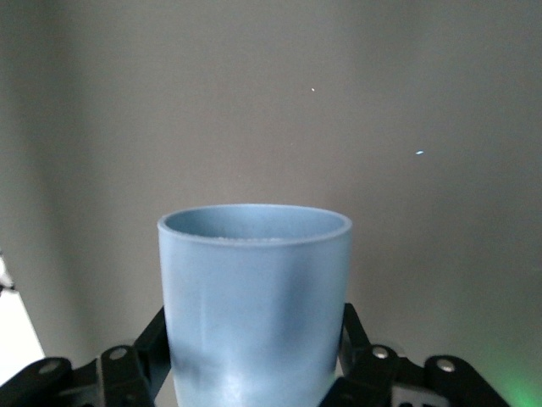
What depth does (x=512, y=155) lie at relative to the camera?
41.6 centimetres

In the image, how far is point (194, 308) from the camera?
0.363 ft

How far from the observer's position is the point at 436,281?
19.82 inches

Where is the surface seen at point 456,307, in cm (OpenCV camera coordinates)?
(29.3, 16.5, 52.1)

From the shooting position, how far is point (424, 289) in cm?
51.1

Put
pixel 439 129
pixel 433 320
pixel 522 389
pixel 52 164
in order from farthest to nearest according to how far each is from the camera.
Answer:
1. pixel 522 389
2. pixel 433 320
3. pixel 52 164
4. pixel 439 129

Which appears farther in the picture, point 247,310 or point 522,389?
point 522,389

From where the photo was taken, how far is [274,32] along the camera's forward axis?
0.38 m

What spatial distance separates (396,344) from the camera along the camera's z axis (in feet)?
1.84

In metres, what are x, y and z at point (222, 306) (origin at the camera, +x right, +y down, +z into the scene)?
(-0.017, 0.033, 0.106)

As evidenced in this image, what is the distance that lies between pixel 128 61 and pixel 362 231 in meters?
0.38

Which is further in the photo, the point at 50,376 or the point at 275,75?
the point at 275,75

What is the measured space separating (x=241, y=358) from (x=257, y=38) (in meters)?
0.36

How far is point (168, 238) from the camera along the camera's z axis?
0.11 metres

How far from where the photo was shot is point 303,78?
0.40m

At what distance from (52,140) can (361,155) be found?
0.42 m

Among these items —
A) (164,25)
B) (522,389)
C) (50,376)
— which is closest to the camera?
(50,376)

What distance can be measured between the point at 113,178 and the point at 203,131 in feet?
0.51

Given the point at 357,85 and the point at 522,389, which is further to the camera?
the point at 522,389

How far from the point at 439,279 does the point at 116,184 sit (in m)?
0.50

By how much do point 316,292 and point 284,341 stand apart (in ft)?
0.06

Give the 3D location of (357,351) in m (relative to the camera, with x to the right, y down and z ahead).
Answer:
(0.030, 0.052, 0.116)

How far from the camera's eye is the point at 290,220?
178 mm
